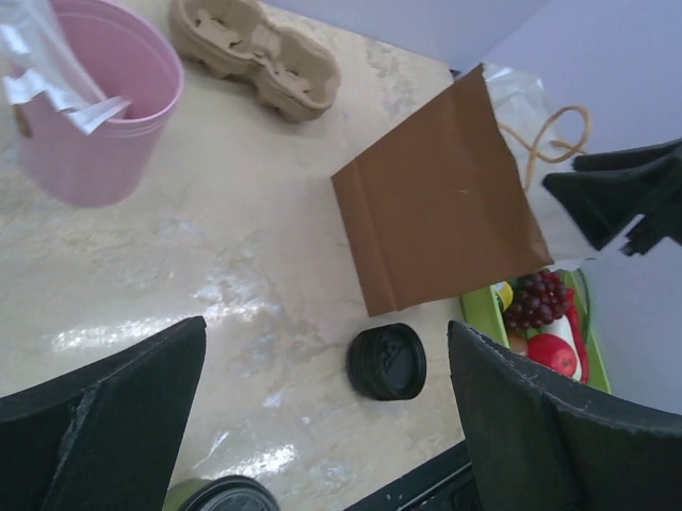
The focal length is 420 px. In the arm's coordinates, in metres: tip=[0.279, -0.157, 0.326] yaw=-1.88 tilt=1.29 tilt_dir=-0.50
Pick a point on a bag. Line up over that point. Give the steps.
Bag: pixel (443, 223)
Where the gripper would land: (148, 390)
Error right in the image ≈ 0.244 m
Error up in the image ≈ 0.178 m
Image right, in the arm's axes = (cos(yaw), sin(yaw)) = (cos(-1.88), sin(-1.88)) = (-0.304, -0.953)
Image up, in the arm's axes = (-sin(yaw), cos(yaw)) = (0.953, -0.304)
Move = error right * image right + error up * image up = 0.244 * (-0.304, -0.953) + 0.178 * (0.953, -0.304) = (0.095, -0.287) m
Goal = tip + move = (0.279, -0.157) + (0.095, -0.287) = (0.374, -0.444) m
Distance to move = sqrt(0.095^2 + (-0.287)^2) = 0.302 m
Already lined up (within 0.02 m)? 0.302 >= 0.02, so no
